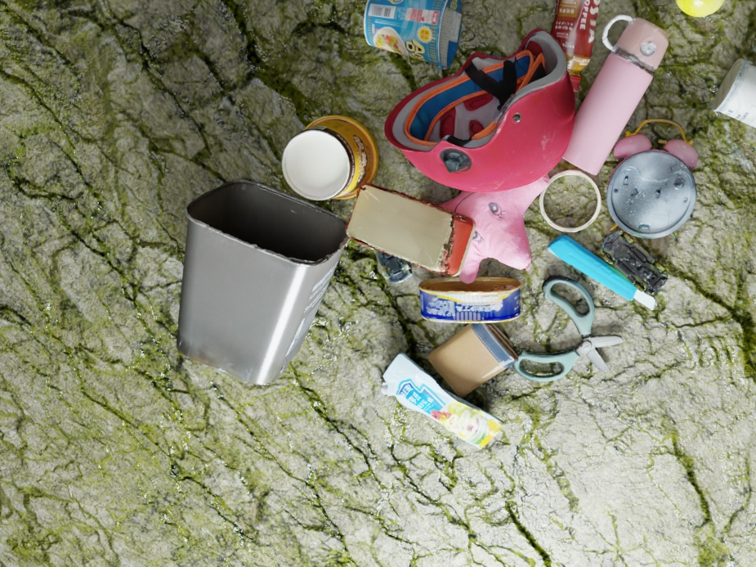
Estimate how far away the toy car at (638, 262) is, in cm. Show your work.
Edge pixels: (605, 236), (661, 287)
Real span parallel to the image plane ≈ 10.7 cm
Apparent span = √((661 − 605)² + (287 − 236)²) = 76 px
Focal length ≈ 750 px
Distance from the camera = focal length × real span / apparent span = 750 × 10.7 / 76 = 105.6 cm
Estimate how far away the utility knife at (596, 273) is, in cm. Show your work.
Edge pixels: (554, 240), (653, 309)
Real span parallel to the image plane ≈ 17.3 cm
Apparent span = √((653 − 554)² + (309 − 240)²) = 121 px
Distance from the camera = focal length × real span / apparent span = 750 × 17.3 / 121 = 107.2 cm
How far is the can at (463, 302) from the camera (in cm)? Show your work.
Edge pixels: (420, 299), (520, 299)
Real span parallel to the image plane ≈ 14.5 cm
Apparent span = 520 − 420 = 100 px
Distance from the camera = focal length × real span / apparent span = 750 × 14.5 / 100 = 108.8 cm
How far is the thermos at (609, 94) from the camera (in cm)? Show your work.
Edge pixels: (645, 20), (574, 166)
Real span parallel to the image plane ≈ 21.2 cm
Apparent span = √((645 − 574)² + (166 − 20)²) = 162 px
Distance from the camera = focal length × real span / apparent span = 750 × 21.2 / 162 = 98.1 cm
